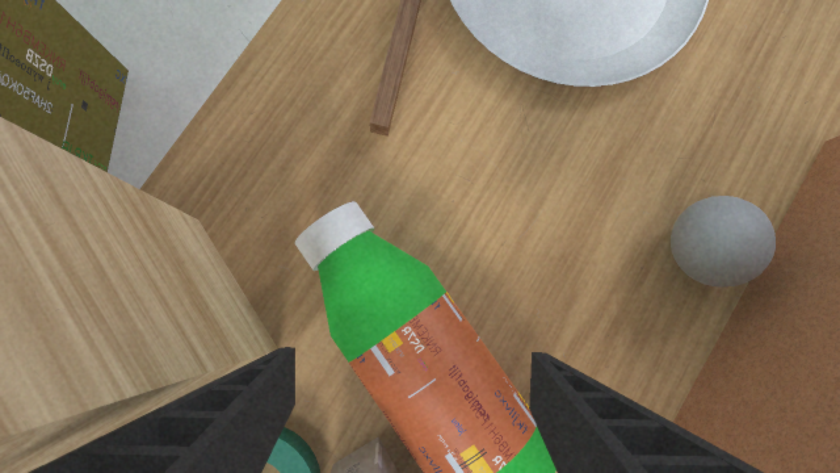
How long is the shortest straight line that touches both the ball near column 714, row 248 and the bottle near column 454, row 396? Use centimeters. 9.2 cm.
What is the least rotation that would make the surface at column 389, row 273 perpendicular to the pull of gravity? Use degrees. 32 degrees.
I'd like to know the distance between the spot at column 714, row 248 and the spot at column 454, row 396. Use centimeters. 12.3 cm.
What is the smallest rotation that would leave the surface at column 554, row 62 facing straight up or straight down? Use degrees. 15 degrees.
